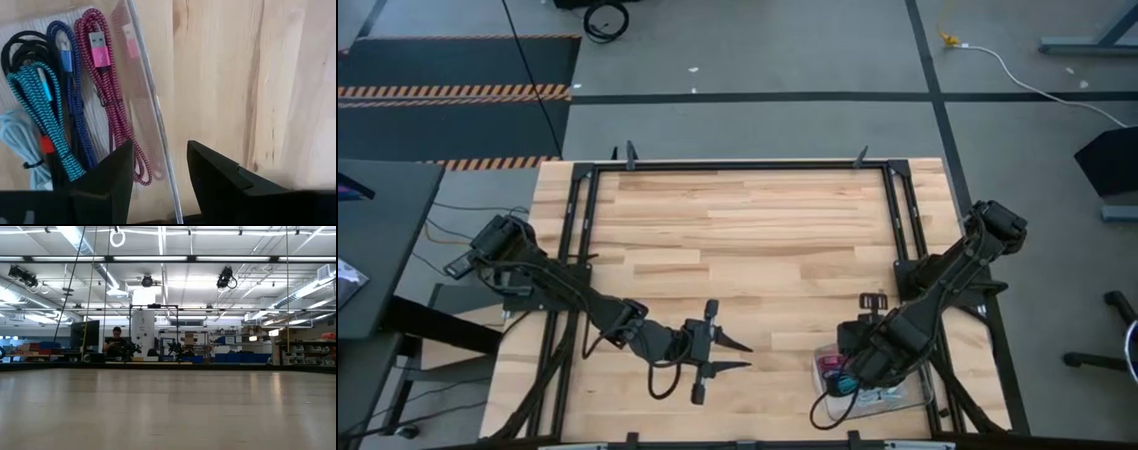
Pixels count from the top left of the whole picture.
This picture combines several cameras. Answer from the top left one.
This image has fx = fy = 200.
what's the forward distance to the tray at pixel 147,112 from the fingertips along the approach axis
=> 10.4 cm
